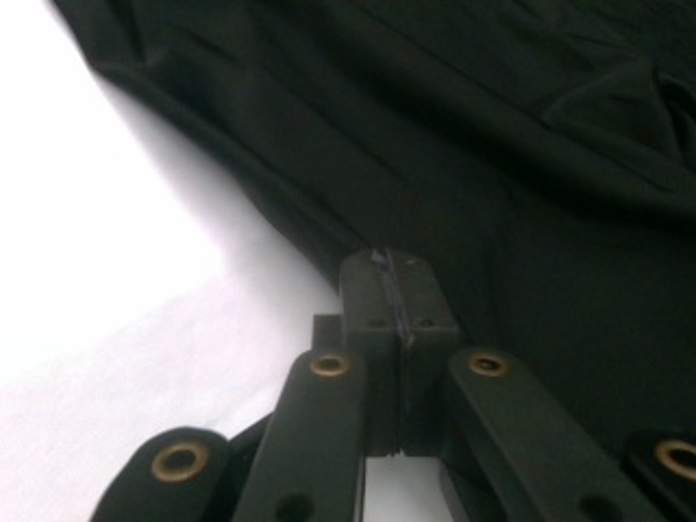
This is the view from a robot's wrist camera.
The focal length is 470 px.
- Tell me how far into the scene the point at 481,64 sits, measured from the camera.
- 18.6 centimeters
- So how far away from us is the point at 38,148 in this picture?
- 12.6 centimeters
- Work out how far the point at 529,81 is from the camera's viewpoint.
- 18.6 centimeters
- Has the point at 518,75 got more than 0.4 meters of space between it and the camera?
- Nope
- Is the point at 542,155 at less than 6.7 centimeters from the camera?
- Nope
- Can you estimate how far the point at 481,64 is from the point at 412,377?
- 15.1 centimeters
